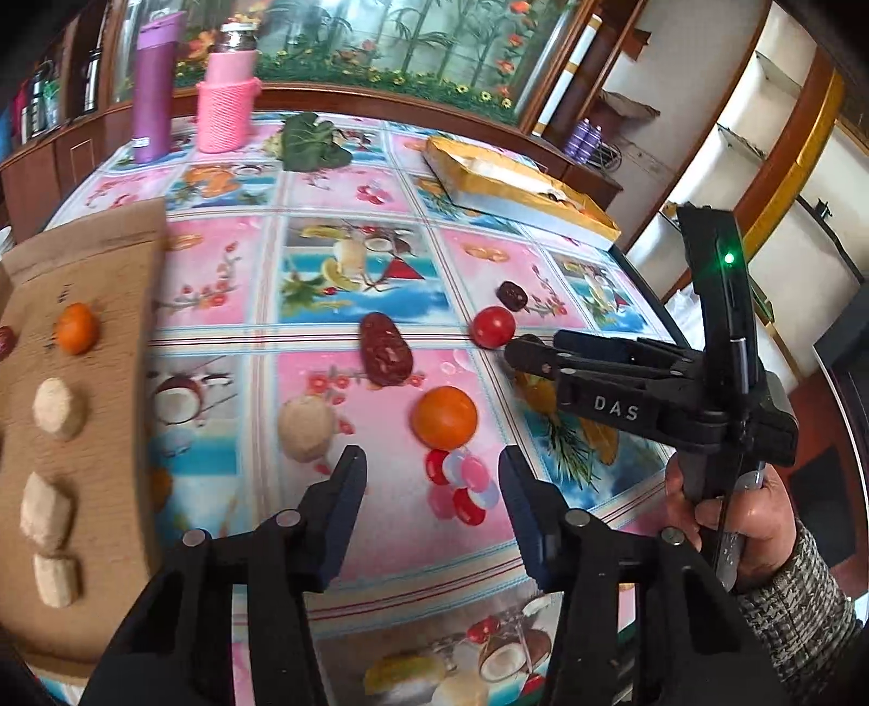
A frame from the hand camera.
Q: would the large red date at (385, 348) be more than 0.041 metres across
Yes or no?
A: no
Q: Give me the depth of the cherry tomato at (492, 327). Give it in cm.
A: The cherry tomato at (492, 327) lies at roughly 21.6 centimetres from the camera.
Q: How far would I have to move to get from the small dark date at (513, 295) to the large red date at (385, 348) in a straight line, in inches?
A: From the small dark date at (513, 295) to the large red date at (385, 348) it is 5.3 inches.
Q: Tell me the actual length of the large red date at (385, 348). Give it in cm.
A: The longest side of the large red date at (385, 348) is approximately 4.5 centimetres.
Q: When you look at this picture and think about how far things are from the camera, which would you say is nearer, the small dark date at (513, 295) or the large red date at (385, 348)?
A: In the comparison between the small dark date at (513, 295) and the large red date at (385, 348), the closer to the camera is the large red date.
